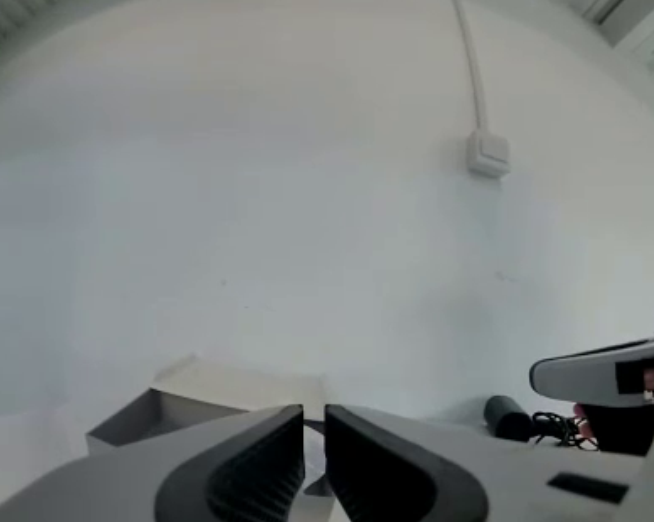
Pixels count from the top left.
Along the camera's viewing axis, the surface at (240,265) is 0.489 meters out.
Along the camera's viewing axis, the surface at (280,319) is 0.476 meters out.
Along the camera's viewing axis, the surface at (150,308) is 0.475 meters out.
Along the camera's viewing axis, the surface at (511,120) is 0.550 meters out.
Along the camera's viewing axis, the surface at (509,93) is 0.564 meters out.
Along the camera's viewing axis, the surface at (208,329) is 0.471 meters out.
